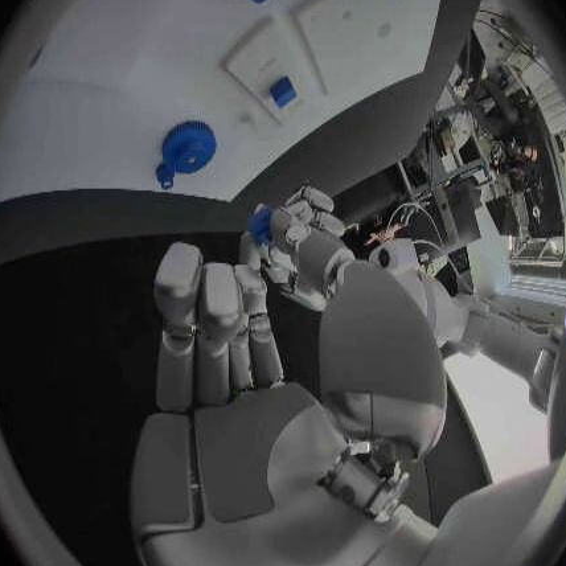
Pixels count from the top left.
**The spot at pixel (299, 94) closer than 4 inches to the lens?**
no

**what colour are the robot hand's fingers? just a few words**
light grey

**Estimate depth: the spot at pixel (154, 196).**
approximately 8.5 inches

**camera-to-spot at pixel (304, 349) minus camera-to-blue gear at (184, 144)?**
approximately 47.4 inches

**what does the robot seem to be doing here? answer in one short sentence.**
it seems to be handling small parts, maybe to put them together.

**Tell me whether the spot at pixel (176, 128) is closer to the camera than the spot at pixel (195, 193).**
yes

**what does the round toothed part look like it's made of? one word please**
plastic

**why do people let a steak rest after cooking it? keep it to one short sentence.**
resting helps the meat hold on to its juices when it's cut.

